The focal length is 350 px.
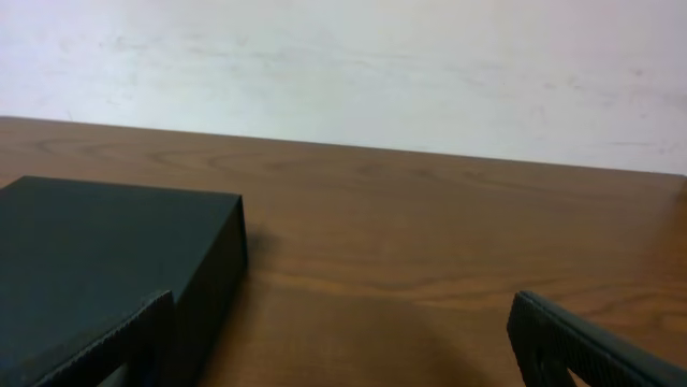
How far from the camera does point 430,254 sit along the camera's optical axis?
0.38 metres

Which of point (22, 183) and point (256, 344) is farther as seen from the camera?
point (22, 183)

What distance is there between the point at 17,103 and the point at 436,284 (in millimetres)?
785

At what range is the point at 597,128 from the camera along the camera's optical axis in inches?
21.91

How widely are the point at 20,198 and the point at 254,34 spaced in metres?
0.37

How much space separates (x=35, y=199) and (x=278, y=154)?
1.087 ft

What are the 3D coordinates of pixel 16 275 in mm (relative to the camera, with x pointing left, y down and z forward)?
(203, 52, 216)

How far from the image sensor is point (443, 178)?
533 mm

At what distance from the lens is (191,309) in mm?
225

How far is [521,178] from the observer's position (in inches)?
21.55

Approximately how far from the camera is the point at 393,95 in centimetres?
55.6

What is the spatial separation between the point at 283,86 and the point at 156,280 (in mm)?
411

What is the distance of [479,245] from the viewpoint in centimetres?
39.9

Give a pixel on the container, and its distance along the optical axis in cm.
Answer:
(97, 258), 23.4 cm

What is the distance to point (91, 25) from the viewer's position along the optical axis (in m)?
0.55

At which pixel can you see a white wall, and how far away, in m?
(354, 65), 0.536 m

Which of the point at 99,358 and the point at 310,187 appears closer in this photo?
the point at 99,358

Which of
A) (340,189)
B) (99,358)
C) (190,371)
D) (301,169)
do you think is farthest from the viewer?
(301,169)

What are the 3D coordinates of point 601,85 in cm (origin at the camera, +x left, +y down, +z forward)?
(-39.6, -16.2, 52.3)
